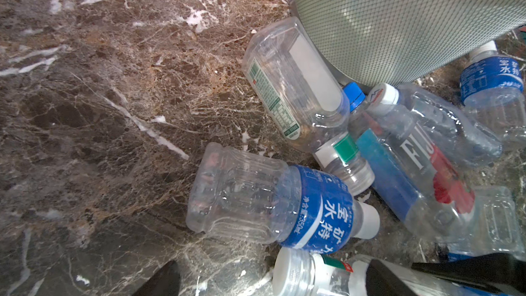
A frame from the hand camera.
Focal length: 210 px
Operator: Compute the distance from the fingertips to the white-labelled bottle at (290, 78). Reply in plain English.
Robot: The white-labelled bottle at (290, 78) is 14.2 cm away.
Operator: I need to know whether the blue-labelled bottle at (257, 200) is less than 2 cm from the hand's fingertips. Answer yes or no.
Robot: No
